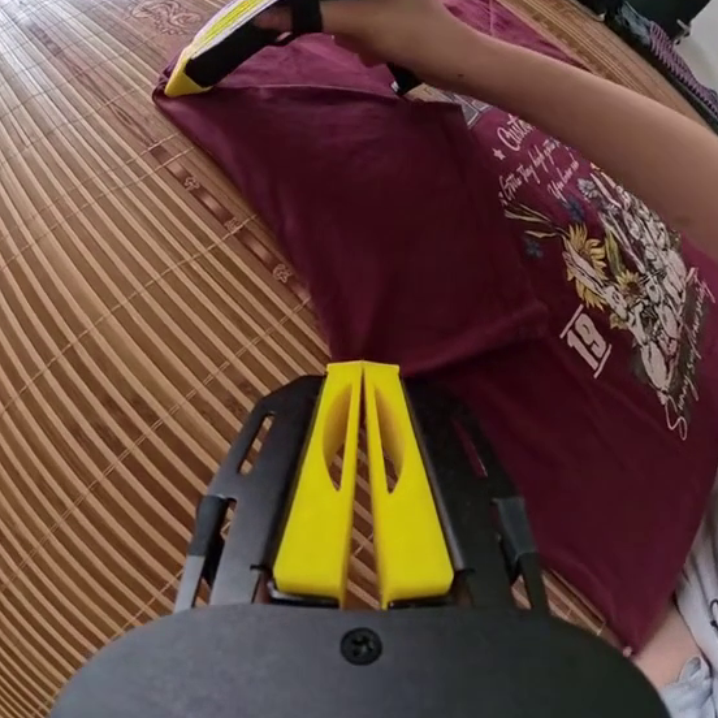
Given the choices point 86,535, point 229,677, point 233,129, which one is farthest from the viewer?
point 233,129

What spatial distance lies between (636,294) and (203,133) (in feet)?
1.668

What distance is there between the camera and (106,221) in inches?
9.51

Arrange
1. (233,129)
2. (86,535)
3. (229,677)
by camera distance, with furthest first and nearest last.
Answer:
(233,129) > (86,535) > (229,677)

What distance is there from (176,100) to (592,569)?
2.030 ft

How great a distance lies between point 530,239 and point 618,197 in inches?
9.46

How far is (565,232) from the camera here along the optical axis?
353mm

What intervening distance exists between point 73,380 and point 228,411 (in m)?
0.115

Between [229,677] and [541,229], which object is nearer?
[229,677]

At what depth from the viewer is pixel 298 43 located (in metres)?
0.329

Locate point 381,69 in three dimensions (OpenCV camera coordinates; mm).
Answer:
(26, -336, 349)

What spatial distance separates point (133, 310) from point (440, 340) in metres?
0.232

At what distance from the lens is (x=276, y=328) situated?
26.3 centimetres

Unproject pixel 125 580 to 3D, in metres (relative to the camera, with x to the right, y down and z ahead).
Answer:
(-0.157, 0.147, 0.188)

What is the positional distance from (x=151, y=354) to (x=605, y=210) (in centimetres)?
52.8

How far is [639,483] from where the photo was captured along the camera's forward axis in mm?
320

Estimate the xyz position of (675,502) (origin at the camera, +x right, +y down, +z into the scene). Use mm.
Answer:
(396, 177, 333)

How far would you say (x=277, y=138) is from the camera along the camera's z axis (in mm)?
291

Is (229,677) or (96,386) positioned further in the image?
(96,386)

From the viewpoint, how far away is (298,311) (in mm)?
271

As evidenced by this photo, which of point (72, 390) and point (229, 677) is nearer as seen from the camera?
point (229, 677)

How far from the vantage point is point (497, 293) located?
0.304m

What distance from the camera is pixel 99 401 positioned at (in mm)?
212
